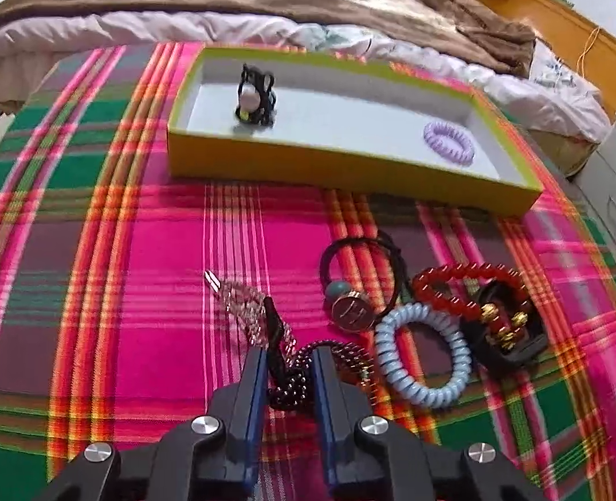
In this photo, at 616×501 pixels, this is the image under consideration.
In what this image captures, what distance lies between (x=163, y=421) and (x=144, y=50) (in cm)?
36.7

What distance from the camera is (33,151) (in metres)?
0.192

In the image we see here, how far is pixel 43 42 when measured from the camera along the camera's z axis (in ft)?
1.402

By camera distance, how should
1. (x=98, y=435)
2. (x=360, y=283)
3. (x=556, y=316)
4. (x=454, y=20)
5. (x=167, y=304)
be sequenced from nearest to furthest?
(x=98, y=435) → (x=167, y=304) → (x=360, y=283) → (x=556, y=316) → (x=454, y=20)

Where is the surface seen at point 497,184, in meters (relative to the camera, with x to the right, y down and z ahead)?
(0.137, -0.049, 0.227)

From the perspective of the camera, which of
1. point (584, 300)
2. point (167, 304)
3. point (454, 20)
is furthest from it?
point (454, 20)

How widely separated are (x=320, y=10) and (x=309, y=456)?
86.4cm

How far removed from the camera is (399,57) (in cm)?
62.3

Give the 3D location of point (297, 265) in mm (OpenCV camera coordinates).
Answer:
(-5, 8, 183)

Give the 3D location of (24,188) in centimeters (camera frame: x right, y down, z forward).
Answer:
(-18.3, -4.3, 17.2)

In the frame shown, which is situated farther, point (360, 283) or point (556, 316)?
point (556, 316)

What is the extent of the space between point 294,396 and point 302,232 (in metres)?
0.103

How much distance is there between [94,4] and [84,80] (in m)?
0.433

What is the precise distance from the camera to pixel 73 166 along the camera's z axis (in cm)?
19.1

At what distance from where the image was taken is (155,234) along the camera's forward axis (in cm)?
17.5

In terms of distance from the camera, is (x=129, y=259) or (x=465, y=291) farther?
(x=465, y=291)

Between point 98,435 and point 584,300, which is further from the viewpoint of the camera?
point 584,300

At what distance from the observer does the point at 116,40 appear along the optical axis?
19.18 inches

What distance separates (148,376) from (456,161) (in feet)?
0.920

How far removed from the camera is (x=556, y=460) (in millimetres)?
139

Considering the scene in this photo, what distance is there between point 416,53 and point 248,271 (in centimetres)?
68.7

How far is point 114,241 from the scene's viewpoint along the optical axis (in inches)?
6.54

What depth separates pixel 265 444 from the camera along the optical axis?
0.410 ft
